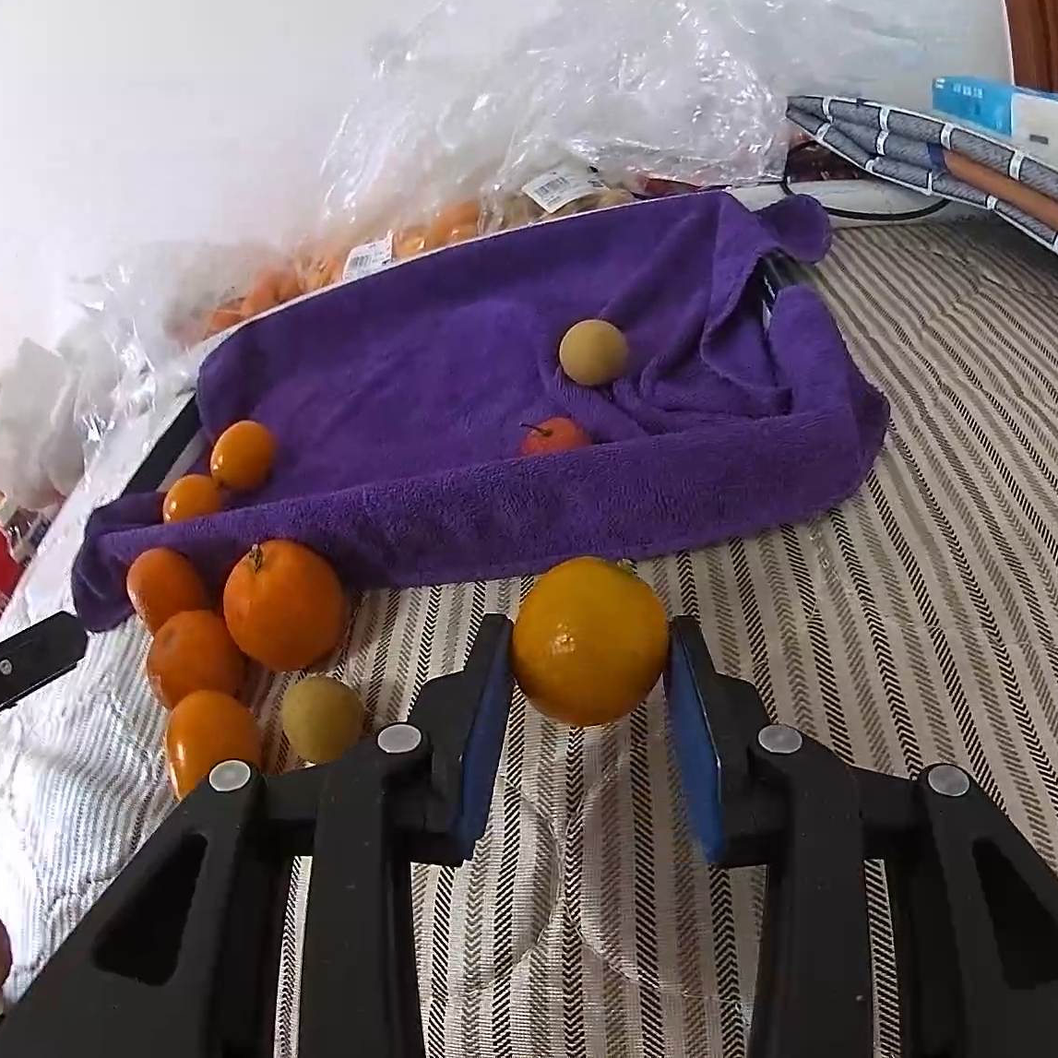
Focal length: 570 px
Take the small red fruit at (544,435) as the reference point: in the frame, is the yellow fruit at (590,635) up or down from it? Answer in JSON.

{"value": "down"}

If a person carried the yellow fruit at (590,635) to the small red fruit at (544,435), would they be moving it farther from the camera or closer to the camera? Answer in JSON.

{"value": "farther"}

Is the width of the yellow fruit at (590,635) under 80 mm? Answer in JSON.

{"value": true}

